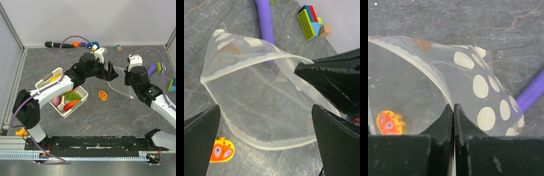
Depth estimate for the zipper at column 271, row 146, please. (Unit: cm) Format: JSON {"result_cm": 37.0}
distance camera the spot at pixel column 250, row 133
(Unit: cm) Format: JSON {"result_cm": 35.9}
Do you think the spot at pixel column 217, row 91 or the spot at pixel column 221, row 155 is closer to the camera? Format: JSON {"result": "spot at pixel column 221, row 155"}
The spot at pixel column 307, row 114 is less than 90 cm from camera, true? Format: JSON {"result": true}
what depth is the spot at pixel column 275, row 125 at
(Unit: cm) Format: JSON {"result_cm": 39.2}
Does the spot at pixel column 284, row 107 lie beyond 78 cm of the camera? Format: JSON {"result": false}
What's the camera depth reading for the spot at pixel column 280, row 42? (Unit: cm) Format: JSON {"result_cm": 47.0}
